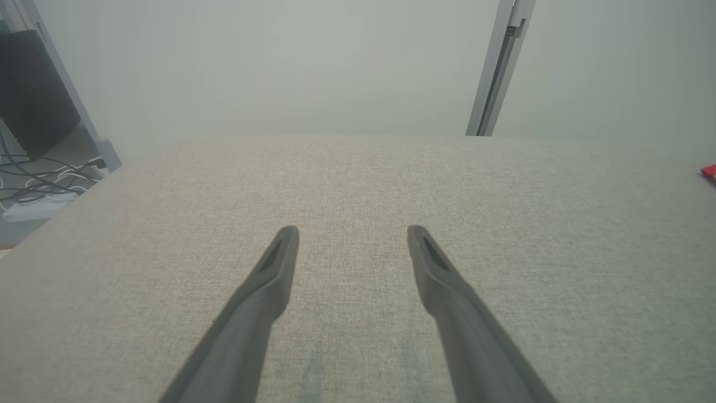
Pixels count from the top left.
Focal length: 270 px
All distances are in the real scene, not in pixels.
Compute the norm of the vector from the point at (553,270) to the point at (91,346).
28.3 cm.

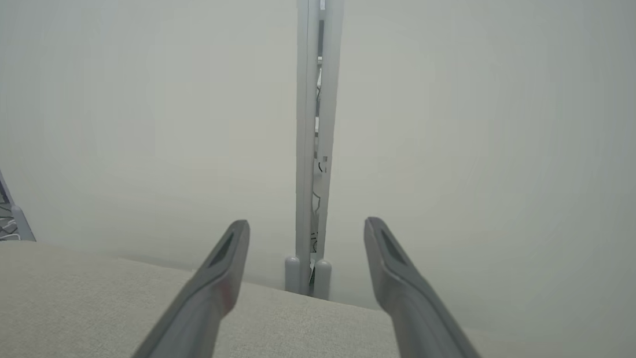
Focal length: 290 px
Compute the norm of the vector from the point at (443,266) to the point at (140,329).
55.3 cm.

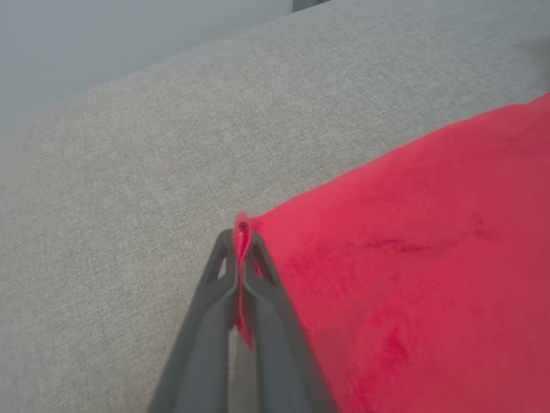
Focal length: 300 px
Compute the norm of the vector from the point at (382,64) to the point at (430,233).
13.9 cm.

